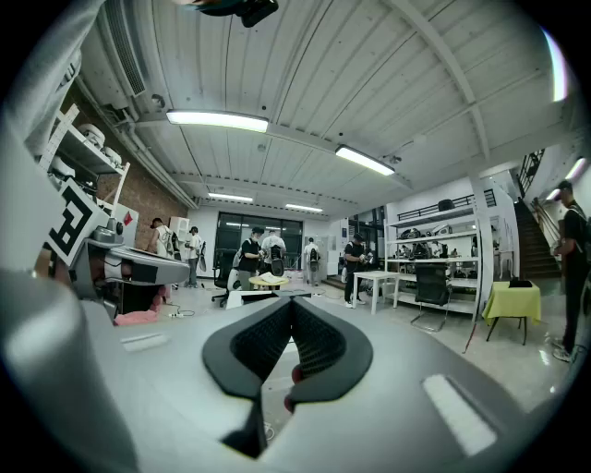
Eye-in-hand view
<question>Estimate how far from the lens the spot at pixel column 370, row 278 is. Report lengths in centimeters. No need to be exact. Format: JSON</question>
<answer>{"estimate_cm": 234}</answer>
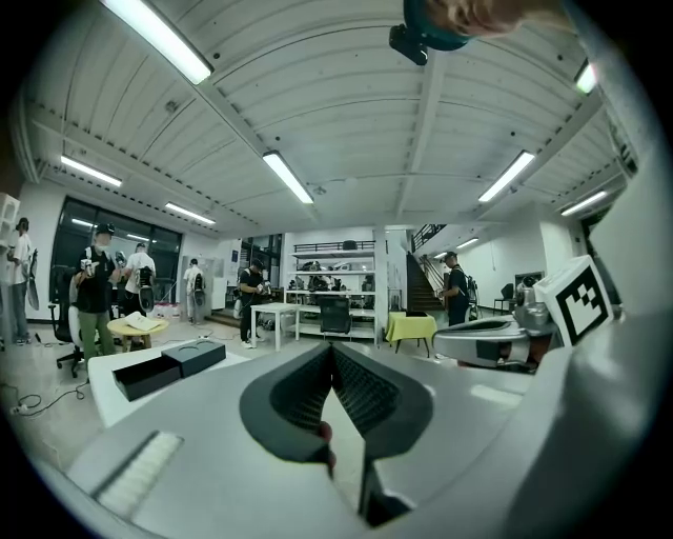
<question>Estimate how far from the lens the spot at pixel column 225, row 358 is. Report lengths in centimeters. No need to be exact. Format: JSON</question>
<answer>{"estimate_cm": 60}</answer>
